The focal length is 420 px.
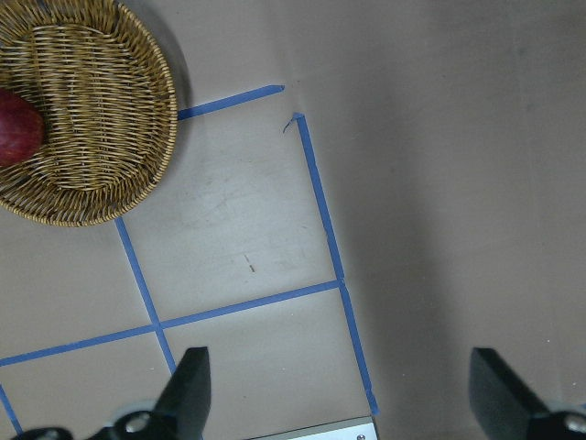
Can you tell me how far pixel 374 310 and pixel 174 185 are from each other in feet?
0.912

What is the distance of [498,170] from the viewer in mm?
474

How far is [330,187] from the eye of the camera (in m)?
0.480

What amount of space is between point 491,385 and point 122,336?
0.494m

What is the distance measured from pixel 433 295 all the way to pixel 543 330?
14.6cm

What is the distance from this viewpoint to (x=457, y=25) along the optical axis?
440 mm

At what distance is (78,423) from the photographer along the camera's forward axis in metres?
0.556

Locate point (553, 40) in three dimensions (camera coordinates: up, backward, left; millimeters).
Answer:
(187, -443, -269)

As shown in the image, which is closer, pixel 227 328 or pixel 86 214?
pixel 86 214

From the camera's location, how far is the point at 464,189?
0.479m

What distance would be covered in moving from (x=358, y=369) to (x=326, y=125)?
304mm

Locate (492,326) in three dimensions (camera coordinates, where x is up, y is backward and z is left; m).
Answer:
(-0.132, -0.518, -0.239)

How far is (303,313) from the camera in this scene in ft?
1.694

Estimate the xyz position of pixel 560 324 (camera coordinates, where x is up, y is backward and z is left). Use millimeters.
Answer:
(-130, -517, -323)

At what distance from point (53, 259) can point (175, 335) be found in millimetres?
170

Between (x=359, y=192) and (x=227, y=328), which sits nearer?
(x=359, y=192)

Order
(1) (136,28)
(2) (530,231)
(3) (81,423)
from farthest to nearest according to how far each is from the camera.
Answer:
(3) (81,423) → (2) (530,231) → (1) (136,28)

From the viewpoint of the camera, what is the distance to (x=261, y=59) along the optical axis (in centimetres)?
44.9

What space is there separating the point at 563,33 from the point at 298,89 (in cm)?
28.3

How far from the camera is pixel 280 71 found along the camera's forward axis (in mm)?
452

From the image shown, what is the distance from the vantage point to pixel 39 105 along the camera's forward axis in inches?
18.03

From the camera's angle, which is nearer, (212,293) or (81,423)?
(212,293)

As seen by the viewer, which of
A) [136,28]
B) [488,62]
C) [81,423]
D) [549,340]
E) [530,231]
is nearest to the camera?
[136,28]
